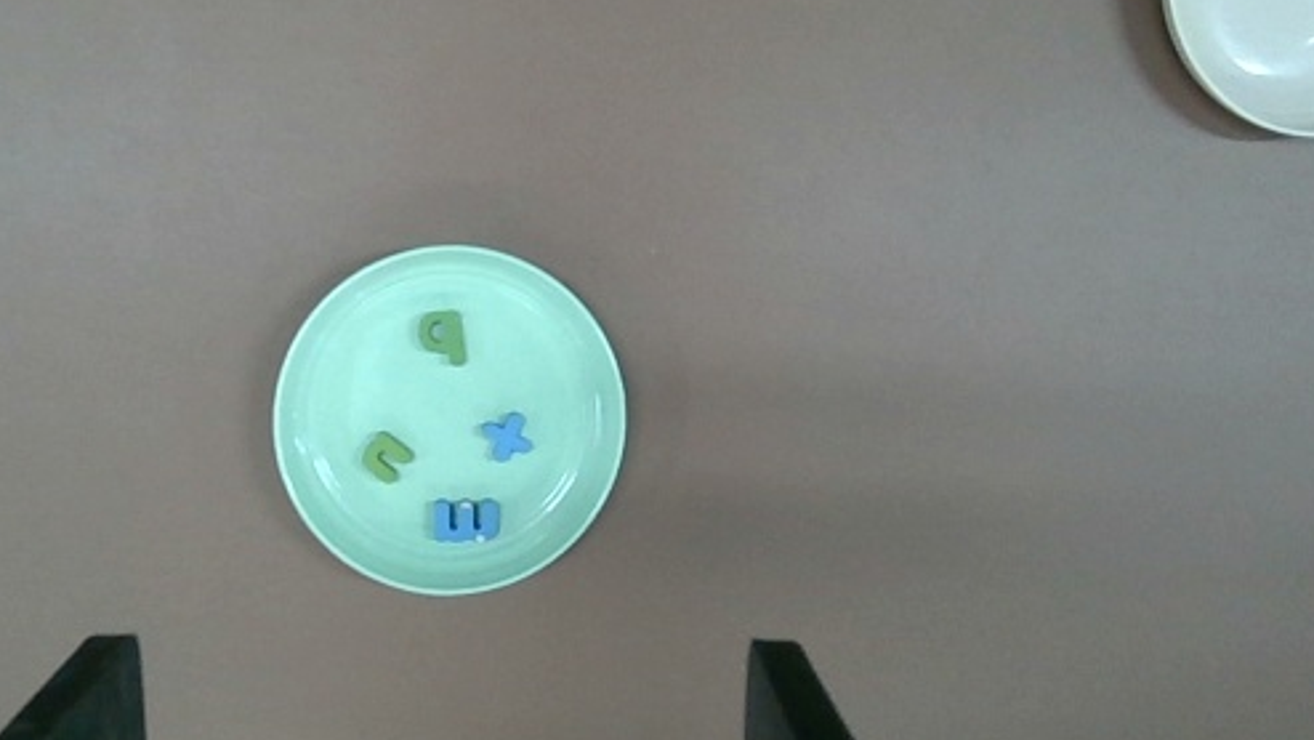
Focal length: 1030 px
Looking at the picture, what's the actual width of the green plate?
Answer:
My estimate is 200 millimeters.
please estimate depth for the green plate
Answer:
The green plate sits about 610 millimeters away.
